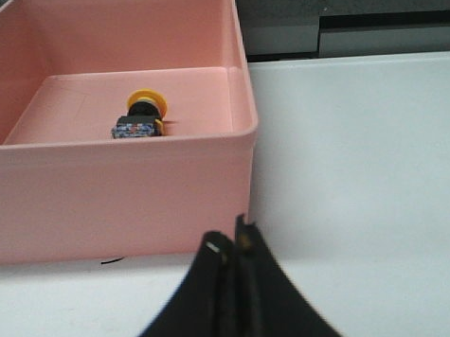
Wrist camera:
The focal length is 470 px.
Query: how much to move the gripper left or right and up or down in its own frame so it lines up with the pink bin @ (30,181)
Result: left by 5 inches; down by 2 inches
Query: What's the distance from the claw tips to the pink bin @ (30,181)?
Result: approx. 8 inches
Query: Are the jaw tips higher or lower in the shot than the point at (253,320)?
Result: higher
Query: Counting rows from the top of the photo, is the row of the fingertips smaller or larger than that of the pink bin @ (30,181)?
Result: larger
